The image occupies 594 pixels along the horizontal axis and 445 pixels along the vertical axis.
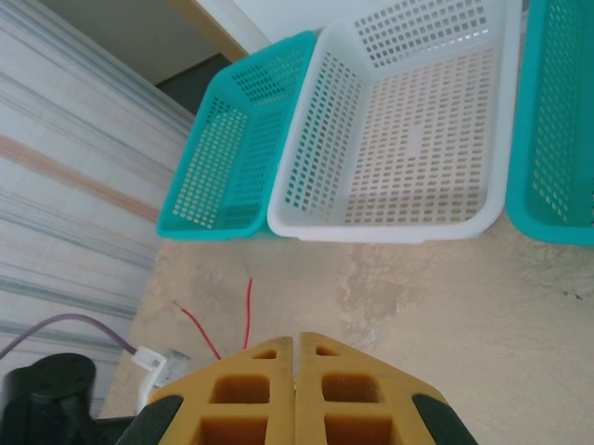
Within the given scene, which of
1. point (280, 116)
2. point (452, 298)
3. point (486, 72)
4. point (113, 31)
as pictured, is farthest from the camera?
point (113, 31)

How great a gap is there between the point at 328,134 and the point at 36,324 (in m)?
0.639

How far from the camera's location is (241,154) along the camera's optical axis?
2.395 ft

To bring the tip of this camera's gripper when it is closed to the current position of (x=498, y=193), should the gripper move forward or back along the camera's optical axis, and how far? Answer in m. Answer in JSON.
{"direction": "forward", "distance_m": 0.199}

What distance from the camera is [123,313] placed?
2.630 ft

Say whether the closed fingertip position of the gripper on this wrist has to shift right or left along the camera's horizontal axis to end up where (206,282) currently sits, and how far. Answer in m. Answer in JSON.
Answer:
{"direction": "left", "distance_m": 0.158}

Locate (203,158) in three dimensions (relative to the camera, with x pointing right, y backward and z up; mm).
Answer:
(-171, -688, 117)

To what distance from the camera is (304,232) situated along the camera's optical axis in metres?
0.405

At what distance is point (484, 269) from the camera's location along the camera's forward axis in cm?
37.6

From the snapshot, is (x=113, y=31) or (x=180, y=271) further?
(x=113, y=31)

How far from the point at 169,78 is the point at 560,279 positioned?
370.6cm

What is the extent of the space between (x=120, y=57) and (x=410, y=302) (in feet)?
12.040

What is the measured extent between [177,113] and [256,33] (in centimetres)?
28.8

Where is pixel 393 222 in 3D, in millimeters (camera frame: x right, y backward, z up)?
(123, -457, -2)

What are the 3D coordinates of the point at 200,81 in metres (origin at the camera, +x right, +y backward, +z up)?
(-0.795, -3.054, 1.168)

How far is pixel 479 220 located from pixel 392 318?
0.170m

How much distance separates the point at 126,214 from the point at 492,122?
2.387ft

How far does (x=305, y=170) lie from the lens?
492mm

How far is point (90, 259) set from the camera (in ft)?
2.474

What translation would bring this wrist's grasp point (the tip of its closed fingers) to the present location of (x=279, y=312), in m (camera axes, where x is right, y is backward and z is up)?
(-0.022, -0.426, -0.098)

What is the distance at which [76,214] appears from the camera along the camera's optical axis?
0.735 metres

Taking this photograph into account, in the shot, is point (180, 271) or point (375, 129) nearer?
point (375, 129)

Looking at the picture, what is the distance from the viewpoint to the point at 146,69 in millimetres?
3385

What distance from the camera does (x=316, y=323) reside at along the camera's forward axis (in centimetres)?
47.7

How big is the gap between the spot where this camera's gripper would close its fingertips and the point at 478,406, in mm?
323

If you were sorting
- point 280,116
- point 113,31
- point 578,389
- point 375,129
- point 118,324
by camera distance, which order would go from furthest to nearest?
point 113,31, point 118,324, point 280,116, point 375,129, point 578,389
